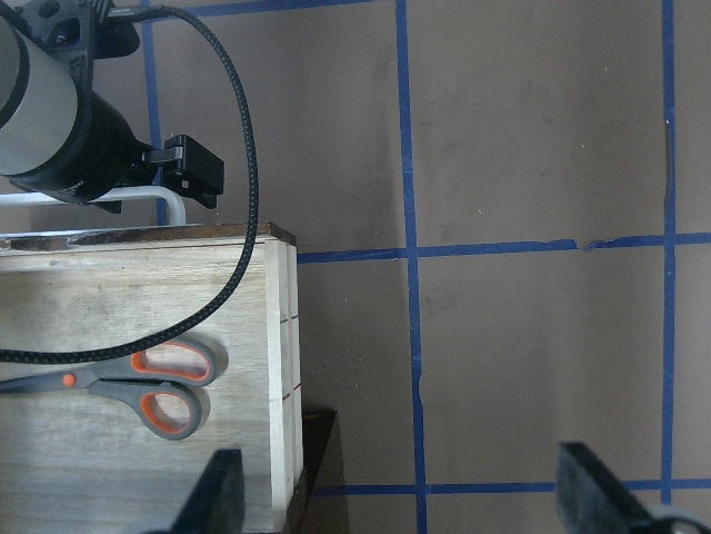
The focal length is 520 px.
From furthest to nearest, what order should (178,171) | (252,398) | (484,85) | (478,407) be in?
1. (478,407)
2. (484,85)
3. (252,398)
4. (178,171)

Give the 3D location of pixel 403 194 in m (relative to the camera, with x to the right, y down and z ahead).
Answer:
(0.044, -0.070, 0.481)

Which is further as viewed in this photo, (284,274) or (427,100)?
(427,100)

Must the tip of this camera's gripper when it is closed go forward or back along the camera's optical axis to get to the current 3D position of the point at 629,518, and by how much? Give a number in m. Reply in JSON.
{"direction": "back", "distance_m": 0.052}

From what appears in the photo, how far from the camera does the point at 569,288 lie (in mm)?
480

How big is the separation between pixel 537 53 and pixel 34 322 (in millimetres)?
482

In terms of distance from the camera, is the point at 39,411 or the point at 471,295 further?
the point at 471,295

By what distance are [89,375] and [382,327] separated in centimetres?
25.4

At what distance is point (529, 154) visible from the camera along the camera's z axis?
1.540 ft

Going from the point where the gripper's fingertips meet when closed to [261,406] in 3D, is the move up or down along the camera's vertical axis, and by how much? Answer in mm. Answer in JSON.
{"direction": "down", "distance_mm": 47}

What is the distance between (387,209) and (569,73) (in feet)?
0.660

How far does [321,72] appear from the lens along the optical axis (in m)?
0.474

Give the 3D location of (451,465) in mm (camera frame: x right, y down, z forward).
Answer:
(93, 193, 507)

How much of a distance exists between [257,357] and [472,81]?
0.306 meters

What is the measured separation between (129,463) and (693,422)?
502 mm

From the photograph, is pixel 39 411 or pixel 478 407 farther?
pixel 478 407

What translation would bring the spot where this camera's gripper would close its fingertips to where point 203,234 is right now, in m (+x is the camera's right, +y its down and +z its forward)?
(-0.113, -0.081, 0.178)

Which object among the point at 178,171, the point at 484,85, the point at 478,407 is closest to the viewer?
the point at 178,171

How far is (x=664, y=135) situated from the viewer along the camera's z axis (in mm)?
459

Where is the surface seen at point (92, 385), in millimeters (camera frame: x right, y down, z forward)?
(-206, 91, 401)

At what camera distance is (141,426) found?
1.308ft

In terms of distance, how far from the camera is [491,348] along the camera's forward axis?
0.491 m

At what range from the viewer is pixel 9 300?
416 millimetres

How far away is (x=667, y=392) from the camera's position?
0.484 meters

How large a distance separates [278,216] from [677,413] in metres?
0.421

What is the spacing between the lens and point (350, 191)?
1.591 ft

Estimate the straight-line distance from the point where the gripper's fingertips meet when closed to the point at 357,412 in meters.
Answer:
0.357
